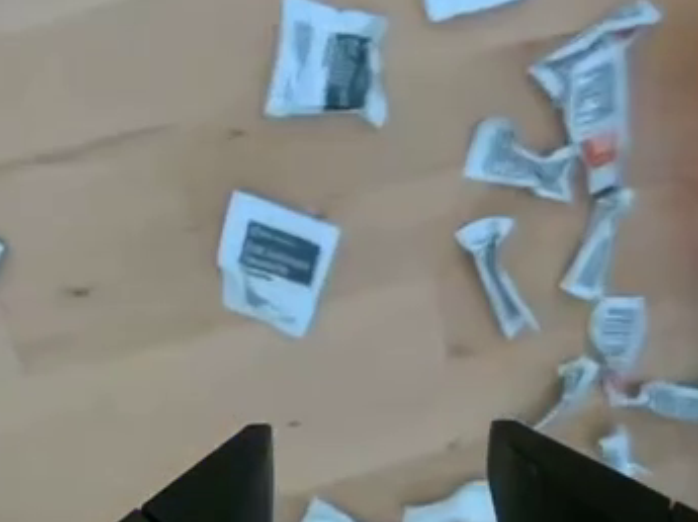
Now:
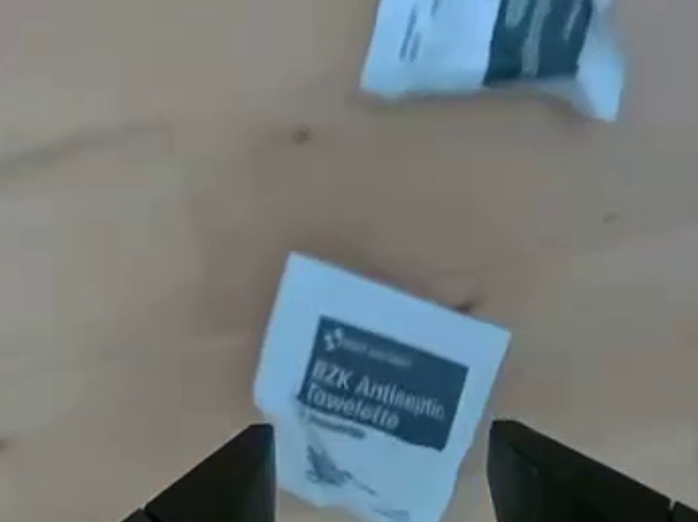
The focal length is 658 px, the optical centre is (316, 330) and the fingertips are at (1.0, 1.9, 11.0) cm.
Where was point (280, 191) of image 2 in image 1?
[227, 160]
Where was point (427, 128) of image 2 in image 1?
[297, 131]
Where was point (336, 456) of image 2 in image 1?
[258, 290]
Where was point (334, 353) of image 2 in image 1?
[256, 238]
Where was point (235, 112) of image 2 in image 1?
[203, 122]
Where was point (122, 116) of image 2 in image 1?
[145, 122]
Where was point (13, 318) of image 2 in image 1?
[92, 224]
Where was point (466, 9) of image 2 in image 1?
[312, 76]
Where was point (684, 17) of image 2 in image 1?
[414, 79]
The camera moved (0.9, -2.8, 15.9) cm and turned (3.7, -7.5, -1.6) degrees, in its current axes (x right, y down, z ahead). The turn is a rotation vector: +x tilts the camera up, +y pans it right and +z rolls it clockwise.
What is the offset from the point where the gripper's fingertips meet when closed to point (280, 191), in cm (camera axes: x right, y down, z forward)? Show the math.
Match in image 1: (227, 160)
Lens distortion: small
Corrected for the turn = (227, 160) rotated by (-3.7, 7.5, 1.6) degrees = (318, 205)
Disparity in x = 318 - 280 = 38 px
Pixels from centre = 318 - 316 = 2 px
Depth = (focal length * move right - pixels from centre * move ahead) / disparity = (658 * 0.9 - 2 * 15.9) / 38 = (592.2 - 31.8) / 38 = 560.4 / 38 = 14.7 cm
Right of the camera = (x - centre x) * depth / focal length = (280 - 316) * 14.7 / 658 = -0.8 cm
Down from the camera = (y - centre y) * depth / focal length = (191 - 330) * 14.7 / 658 = -3.1 cm
From the fingertips = (right, down, depth) - fingertips = (-0.8, -3.1, 14.7) - (1.0, 1.9, 11.0) = (-1.8, -5.0, 3.7) cm
Between the fingers? no
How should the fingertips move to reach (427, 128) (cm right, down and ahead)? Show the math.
Match in image 1: (297, 131)
Lens distortion: small
Corrected for the turn = (297, 131) rotated by (-3.7, 7.5, 1.6) degrees = (388, 176)
Disparity in y = 176 - 128 = 48 px
Pixels from centre = 176 - 330 = -154 px
Depth = (focal length * move down - pixels from centre * move ahead) / disparity = (658 * (-2.8) - (-154) * 15.9) / 48 = (-1842.4 - (-2448.6)) / 48 = 606.2 / 48 = 12.6 cm
Right of the camera = (x - centre x) * depth / focal length = (427 - 316) * 12.6 / 658 = 2.1 cm
Down from the camera = (y - centre y) * depth / focal length = (128 - 330) * 12.6 / 658 = -3.9 cm
From the fingertips = (right, down, depth) - fingertips = (2.1, -3.9, 12.6) - (1.0, 1.9, 11.0) = (1.1, -5.8, 1.6) cm
Between the fingers? no
